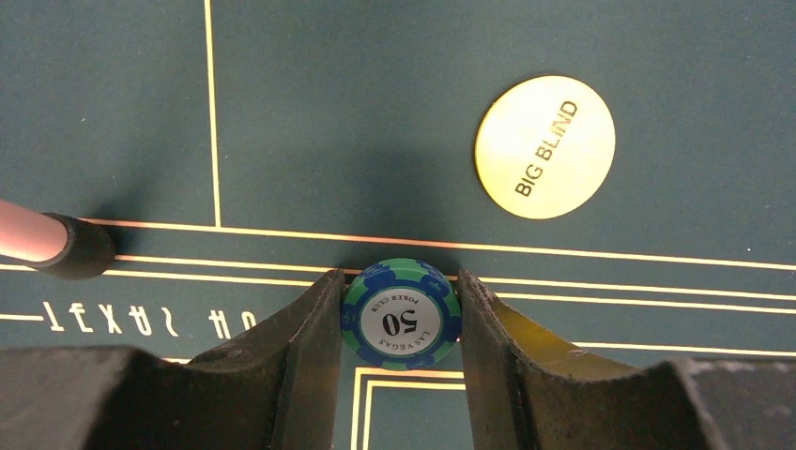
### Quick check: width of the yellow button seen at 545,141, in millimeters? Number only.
48

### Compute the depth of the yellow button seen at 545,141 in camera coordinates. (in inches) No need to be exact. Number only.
5

